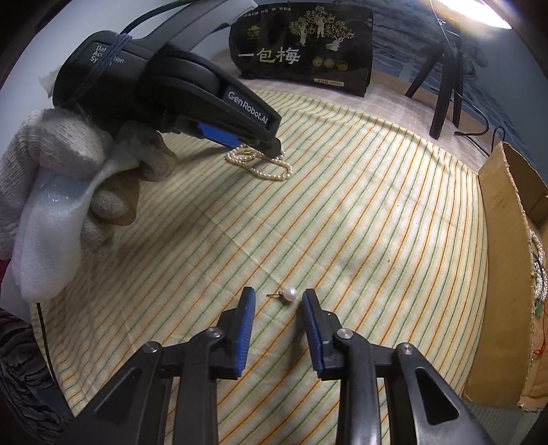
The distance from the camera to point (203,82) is 69mm.
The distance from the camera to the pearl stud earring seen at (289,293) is 126mm.
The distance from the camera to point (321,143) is 190mm.
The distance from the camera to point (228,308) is 127mm.
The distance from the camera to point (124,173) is 93mm.
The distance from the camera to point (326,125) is 204mm.
